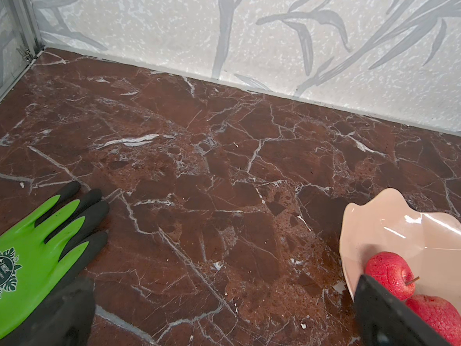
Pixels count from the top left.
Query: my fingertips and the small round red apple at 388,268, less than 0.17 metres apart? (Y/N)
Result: N.
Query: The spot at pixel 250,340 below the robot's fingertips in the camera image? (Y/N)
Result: Y.
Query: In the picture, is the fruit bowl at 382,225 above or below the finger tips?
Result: Above.
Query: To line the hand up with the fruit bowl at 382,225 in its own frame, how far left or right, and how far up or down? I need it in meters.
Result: right 0.251, down 0.206
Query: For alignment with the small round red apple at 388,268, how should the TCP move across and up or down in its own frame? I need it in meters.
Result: right 0.215, down 0.202
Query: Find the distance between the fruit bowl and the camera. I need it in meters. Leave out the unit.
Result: 0.409
